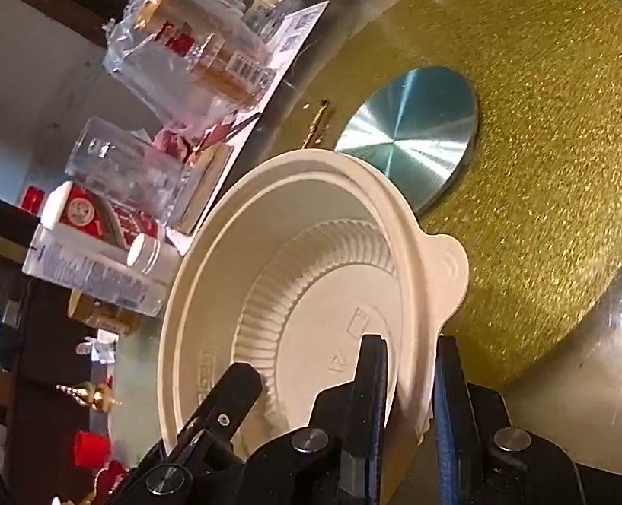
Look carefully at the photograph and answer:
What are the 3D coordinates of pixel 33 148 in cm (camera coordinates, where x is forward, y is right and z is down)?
(161.7, -113.3, -39.2)

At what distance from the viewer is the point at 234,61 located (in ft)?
1.484

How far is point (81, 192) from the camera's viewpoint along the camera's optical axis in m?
0.491

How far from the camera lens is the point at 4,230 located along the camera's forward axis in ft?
4.999

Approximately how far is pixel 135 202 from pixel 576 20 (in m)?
0.486

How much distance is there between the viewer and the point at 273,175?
0.183 m

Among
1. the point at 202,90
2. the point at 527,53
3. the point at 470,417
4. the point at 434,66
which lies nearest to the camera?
the point at 470,417

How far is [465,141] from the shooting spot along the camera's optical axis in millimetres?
240

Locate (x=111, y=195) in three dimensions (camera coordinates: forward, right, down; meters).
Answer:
(0.514, -0.236, -0.064)

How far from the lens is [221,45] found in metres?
0.444

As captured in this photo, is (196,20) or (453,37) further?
(196,20)

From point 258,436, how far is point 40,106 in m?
1.777

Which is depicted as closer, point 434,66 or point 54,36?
point 434,66

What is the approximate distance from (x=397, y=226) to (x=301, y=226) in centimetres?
7.7

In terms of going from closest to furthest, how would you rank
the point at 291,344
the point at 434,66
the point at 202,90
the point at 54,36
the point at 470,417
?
the point at 470,417 → the point at 291,344 → the point at 434,66 → the point at 202,90 → the point at 54,36

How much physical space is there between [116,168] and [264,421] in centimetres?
39.0

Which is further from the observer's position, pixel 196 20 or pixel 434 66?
pixel 196 20

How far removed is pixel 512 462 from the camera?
0.230 feet

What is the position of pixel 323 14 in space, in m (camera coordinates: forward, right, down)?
(0.496, 0.005, -0.275)

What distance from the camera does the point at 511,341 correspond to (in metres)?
0.188

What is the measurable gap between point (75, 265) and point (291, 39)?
1.100 feet

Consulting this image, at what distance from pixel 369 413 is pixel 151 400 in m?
0.471

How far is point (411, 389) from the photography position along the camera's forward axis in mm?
106
